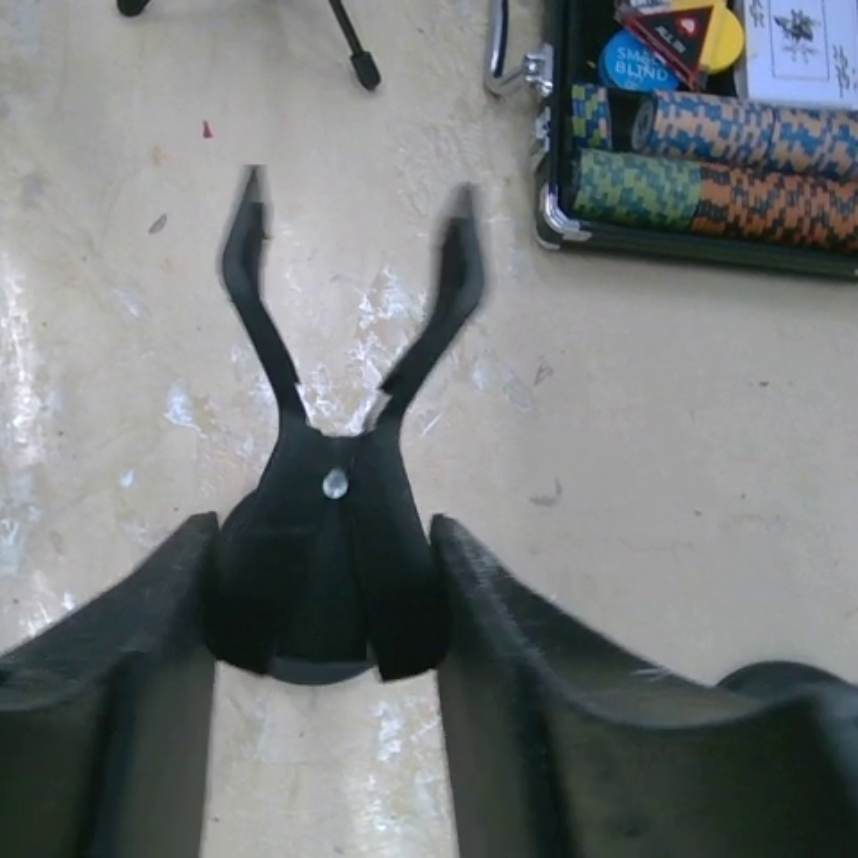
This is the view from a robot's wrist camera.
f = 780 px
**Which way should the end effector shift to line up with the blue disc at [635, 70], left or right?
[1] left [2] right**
2

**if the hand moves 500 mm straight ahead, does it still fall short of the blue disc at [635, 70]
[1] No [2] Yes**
1

